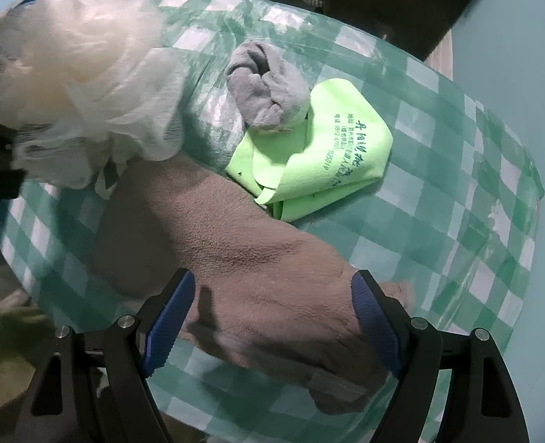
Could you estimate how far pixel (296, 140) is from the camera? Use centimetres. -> 15.4 cm.
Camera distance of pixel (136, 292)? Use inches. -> I'd say 5.9 in.
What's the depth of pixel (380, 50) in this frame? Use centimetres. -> About 16.6 cm.
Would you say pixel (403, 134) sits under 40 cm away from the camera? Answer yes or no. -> Yes.
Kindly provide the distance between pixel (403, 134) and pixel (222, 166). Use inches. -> They're about 5.5 in apart.
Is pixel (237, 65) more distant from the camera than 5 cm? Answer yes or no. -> Yes.
